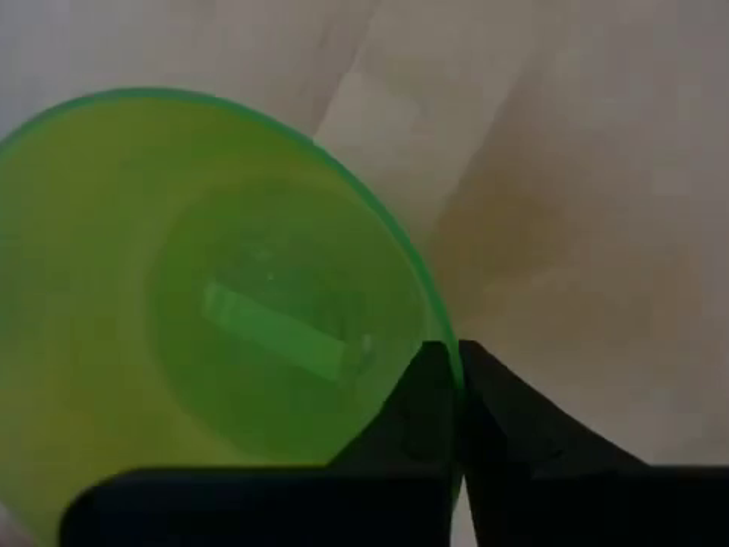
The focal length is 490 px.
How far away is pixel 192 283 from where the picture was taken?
0.505 feet

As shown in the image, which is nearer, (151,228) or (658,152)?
(658,152)

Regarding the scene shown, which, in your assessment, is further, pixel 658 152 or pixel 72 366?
pixel 72 366

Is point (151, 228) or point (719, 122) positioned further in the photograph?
point (151, 228)

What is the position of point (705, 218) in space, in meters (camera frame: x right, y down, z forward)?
(0.094, -0.015, 0.126)

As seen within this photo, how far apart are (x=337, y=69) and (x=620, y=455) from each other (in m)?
0.126

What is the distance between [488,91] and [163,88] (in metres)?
0.100

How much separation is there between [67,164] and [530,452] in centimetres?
14.0

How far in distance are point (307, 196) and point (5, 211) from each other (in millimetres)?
83

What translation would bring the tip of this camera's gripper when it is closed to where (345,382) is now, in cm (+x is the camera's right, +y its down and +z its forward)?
(-2.7, 1.3, 4.2)

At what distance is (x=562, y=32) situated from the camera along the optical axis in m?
0.128

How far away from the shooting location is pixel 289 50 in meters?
0.148

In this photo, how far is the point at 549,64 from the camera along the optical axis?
130mm

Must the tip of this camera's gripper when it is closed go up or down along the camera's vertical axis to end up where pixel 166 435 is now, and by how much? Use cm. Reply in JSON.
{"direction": "down", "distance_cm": 2.9}

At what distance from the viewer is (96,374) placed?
154 mm

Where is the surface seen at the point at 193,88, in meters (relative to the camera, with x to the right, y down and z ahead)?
(-0.052, -0.057, 0.157)

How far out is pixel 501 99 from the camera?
135 mm

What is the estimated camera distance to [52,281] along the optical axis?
0.492 feet

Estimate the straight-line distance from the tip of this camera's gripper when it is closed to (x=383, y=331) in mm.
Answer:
40

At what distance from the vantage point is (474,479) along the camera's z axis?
0.085 meters

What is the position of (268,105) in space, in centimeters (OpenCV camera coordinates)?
(-2.9, -5.1, 15.2)

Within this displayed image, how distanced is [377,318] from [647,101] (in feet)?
0.314

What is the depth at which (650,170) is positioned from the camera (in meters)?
0.128

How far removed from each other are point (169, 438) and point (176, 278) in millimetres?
49

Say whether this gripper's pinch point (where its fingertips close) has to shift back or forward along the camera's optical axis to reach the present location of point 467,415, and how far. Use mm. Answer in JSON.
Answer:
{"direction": "back", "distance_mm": 24}
